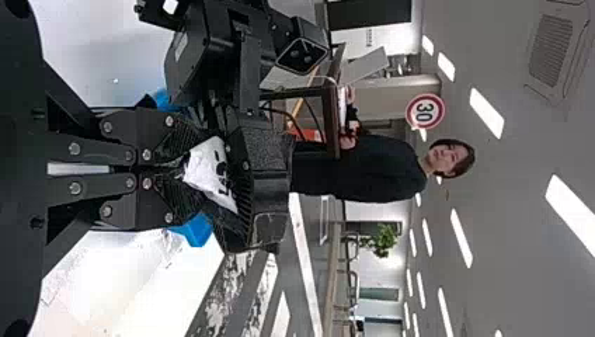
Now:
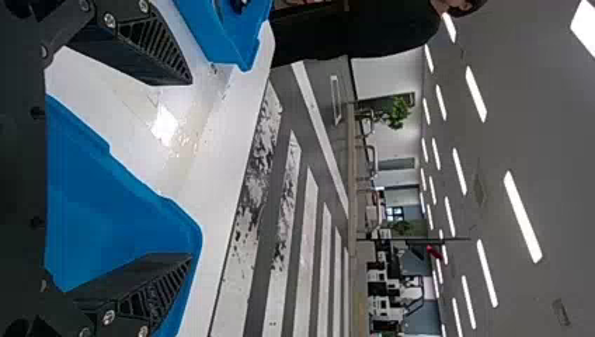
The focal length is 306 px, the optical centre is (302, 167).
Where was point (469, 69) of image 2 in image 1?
[454, 211]
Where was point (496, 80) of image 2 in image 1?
[480, 228]
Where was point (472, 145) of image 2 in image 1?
[458, 289]
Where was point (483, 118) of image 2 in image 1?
[468, 264]
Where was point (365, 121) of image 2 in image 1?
[351, 244]
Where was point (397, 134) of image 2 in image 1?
[382, 262]
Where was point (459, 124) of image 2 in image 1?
[444, 266]
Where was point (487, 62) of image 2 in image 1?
[471, 208]
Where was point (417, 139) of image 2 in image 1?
[402, 270]
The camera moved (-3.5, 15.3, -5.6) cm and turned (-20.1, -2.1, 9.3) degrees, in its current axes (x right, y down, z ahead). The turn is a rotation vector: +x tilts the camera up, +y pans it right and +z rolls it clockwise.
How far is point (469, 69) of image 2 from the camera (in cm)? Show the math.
In image 1: (454, 211)
Lens distortion: small
With the camera's turn undone = (454, 211) rotated by (20.1, 2.1, -9.3) degrees = (469, 75)
Shift in y = 75 − 69 = 6 px, too small to triangulate
Estimated depth ≈ 573.3 cm
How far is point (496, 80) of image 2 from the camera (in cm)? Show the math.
In image 1: (480, 228)
Lens distortion: small
With the camera's turn undone = (480, 228) rotated by (20.1, 2.1, -9.3) degrees = (496, 88)
Shift in y = 88 − 80 = 8 px, too small to triangulate
Estimated depth ≈ 470.6 cm
